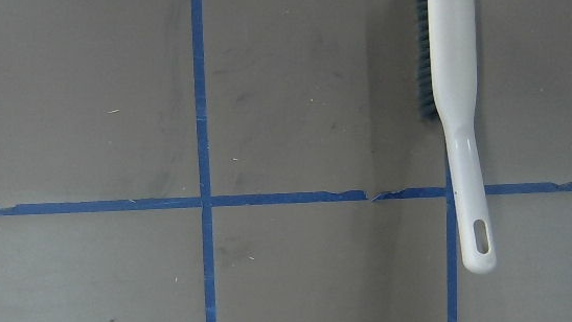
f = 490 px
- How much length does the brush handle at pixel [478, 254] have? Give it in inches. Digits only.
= 4.8
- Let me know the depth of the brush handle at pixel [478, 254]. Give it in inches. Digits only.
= 15.1
